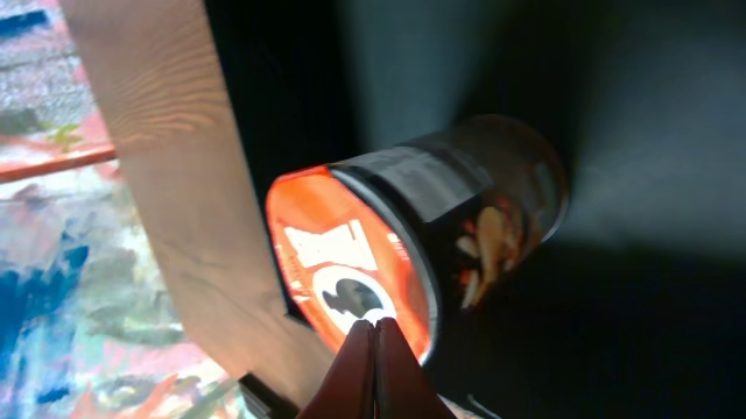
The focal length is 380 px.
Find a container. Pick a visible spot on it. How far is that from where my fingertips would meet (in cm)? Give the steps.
Where the fingertips would meet: pixel (368, 346), depth ≈ 9.5 cm
Container: pixel (408, 225), depth ≈ 9.8 cm
Forward = object depth - fingertip depth = 9.8 - 9.5 = 0.3 cm
Right of the fingertips ≈ 1.0 cm
Down from the fingertips ≈ -3.0 cm
Total distance = sqrt(forward^2 + right^2 + down^2) = sqrt(0.3^2 + 1.0^2 + (-3.0)^2) = 3.2 cm
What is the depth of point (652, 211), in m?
0.141
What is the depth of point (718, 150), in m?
0.122
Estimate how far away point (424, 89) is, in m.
0.193
